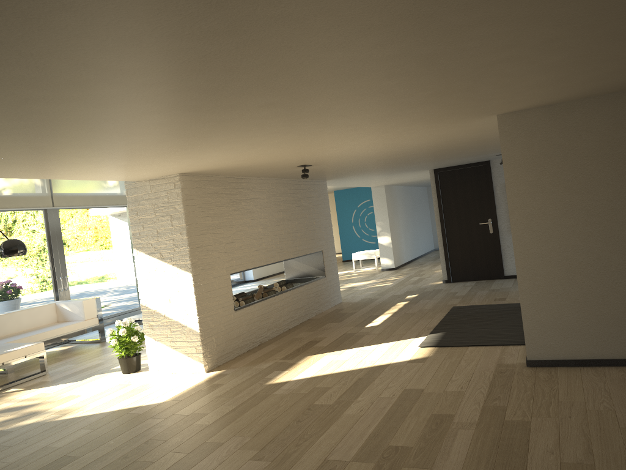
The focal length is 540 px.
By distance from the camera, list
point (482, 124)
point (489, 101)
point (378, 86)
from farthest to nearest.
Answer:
point (482, 124) → point (489, 101) → point (378, 86)

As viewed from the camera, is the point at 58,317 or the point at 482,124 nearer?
the point at 482,124

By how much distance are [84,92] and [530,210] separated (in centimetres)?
323

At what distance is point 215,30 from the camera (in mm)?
1708

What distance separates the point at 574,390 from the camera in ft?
11.7

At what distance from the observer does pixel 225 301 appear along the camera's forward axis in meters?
5.71

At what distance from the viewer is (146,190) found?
5.41 metres

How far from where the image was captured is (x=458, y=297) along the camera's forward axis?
25.3 feet

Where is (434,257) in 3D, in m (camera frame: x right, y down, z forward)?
(3.17, 0.78, 14.15)

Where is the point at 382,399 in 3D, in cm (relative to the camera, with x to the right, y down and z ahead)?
(49, 122, 386)

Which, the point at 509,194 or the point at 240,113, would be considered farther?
the point at 509,194

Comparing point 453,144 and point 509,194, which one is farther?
point 453,144

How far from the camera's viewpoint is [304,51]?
6.68 feet

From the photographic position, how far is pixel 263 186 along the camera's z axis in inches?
265

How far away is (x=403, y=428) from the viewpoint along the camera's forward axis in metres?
3.31

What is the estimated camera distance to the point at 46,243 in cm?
856

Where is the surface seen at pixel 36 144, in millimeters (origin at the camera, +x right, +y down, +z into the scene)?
(-1568, -473, 3080)

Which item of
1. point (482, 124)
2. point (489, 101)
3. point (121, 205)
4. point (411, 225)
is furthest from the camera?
point (411, 225)

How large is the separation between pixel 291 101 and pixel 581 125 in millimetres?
2328

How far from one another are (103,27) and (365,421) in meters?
2.82

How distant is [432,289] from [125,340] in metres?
5.02

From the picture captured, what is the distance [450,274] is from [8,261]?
690cm

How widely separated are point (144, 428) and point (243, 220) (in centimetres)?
279
